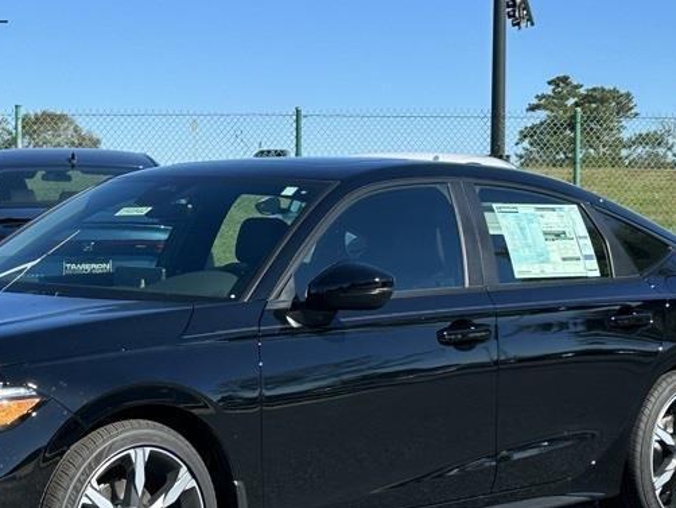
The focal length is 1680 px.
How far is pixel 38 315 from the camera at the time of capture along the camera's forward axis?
5070 millimetres

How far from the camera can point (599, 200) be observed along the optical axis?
6.65m

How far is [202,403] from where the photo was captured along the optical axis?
16.5 feet

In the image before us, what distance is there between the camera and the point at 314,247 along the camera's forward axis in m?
5.58

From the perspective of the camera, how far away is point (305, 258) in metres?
5.54

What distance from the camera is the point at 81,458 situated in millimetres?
4735

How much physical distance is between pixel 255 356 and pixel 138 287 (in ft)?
1.75

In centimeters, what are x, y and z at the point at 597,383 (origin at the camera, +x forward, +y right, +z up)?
(624, 95, -48)

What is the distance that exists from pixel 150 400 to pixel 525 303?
1700 millimetres

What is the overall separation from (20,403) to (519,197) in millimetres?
2388

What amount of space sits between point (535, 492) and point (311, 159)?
1459 mm

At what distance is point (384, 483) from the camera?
554cm

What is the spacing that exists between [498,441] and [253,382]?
3.69 ft

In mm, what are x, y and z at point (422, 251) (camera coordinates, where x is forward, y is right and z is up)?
(5917, 294, 9)

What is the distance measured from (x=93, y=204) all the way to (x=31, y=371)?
1.67 metres

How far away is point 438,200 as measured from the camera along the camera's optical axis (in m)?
6.05

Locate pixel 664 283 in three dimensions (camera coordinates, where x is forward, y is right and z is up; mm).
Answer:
(6652, 1271, -117)

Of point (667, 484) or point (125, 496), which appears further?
point (667, 484)

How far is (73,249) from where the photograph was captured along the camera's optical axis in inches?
234

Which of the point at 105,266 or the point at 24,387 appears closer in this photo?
the point at 24,387
